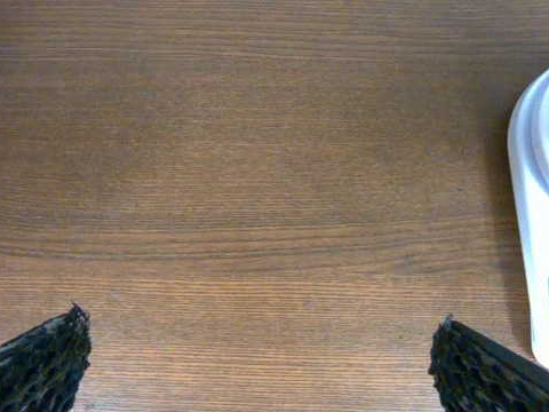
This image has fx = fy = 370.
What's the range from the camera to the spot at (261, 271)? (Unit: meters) 0.263m
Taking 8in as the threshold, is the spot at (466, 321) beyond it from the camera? yes
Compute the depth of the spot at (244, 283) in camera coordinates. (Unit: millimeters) 261mm
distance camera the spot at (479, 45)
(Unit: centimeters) 30.5cm
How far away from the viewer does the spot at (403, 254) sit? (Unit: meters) 0.266m
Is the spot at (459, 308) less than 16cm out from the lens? no
